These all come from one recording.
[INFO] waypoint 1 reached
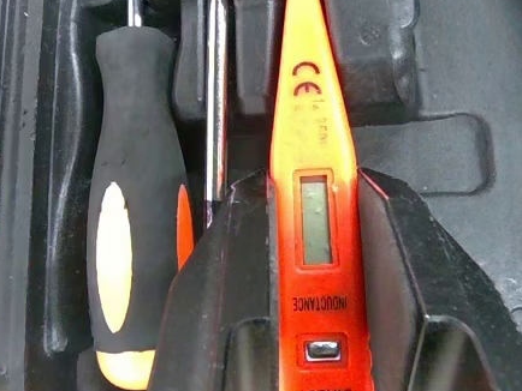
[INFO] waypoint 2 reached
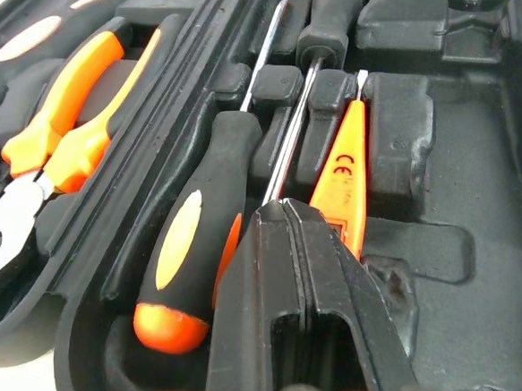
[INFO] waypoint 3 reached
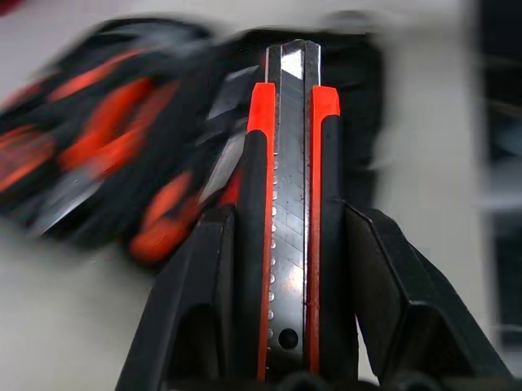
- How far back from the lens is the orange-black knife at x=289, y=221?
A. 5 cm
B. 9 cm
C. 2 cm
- B.
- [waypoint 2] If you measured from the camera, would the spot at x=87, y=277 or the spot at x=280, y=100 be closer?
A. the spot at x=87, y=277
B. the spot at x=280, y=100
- A.
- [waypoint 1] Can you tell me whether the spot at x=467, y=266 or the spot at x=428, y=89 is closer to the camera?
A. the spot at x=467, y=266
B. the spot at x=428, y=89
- A.
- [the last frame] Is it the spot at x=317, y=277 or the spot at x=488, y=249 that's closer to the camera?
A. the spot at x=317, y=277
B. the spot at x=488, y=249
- A.
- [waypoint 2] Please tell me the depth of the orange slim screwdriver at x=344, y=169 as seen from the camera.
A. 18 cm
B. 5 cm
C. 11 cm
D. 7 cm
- C.
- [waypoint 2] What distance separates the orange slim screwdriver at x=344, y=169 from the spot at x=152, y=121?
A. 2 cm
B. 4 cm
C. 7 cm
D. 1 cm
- C.
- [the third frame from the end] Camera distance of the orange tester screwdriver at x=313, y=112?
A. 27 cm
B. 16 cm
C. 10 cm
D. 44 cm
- C.
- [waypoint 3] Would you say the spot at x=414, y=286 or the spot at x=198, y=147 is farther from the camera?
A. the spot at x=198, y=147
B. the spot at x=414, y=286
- A.
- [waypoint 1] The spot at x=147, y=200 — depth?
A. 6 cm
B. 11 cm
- B.
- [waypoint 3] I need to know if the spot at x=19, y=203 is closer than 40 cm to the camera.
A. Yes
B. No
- A.
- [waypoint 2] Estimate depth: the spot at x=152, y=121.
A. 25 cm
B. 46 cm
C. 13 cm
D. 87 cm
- C.
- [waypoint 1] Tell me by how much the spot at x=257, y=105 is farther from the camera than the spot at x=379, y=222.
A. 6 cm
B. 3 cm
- B.
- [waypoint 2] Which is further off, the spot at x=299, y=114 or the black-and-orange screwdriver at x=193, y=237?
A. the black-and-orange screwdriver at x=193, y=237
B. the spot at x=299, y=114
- B.
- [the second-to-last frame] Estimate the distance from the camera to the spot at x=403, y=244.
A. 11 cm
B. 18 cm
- A.
